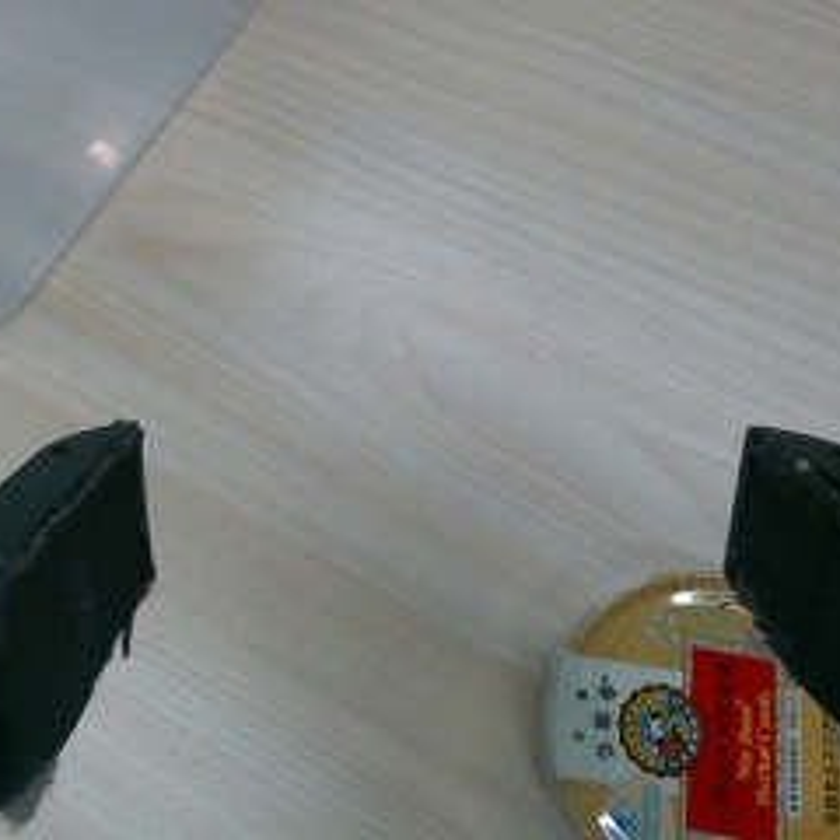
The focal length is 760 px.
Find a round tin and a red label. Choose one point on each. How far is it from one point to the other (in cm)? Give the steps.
Round tin: at (698, 750), depth ≈ 15.9 cm
Red label: at (733, 680), depth ≈ 16.4 cm
Offset in the image plane ≈ 1.6 cm
Depth offset = 16.4 - 15.9 = 0.5 cm
Distance = √(offset in the image plane² + depth offset²) = √(1.6² + 0.5²) = 1.7 cm
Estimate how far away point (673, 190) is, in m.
0.233
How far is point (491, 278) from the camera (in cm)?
22.5
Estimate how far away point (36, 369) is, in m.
0.219
